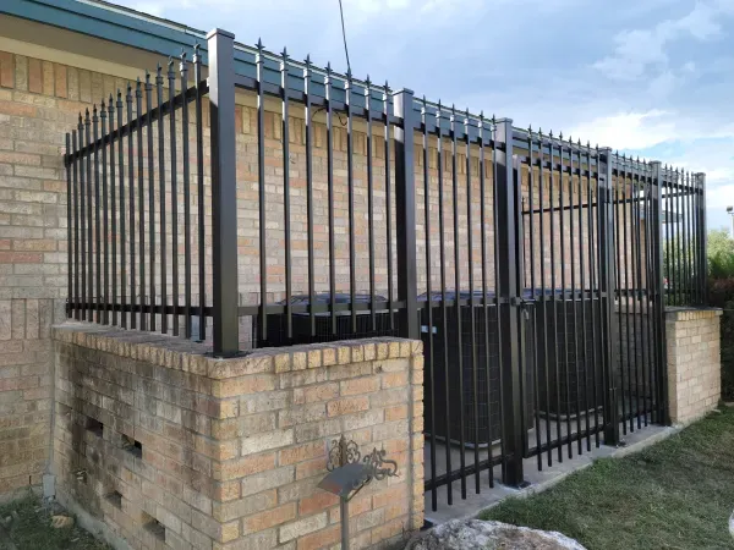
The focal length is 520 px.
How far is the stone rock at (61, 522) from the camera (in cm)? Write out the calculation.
Edge pixels: (51, 521), (73, 521)
Physical size ≈ 14.5 cm
Apparent size = 73 - 51 = 22 px
Distance = focal length · physical size / apparent size = 520 · 14.5 / 22 = 342.7 cm
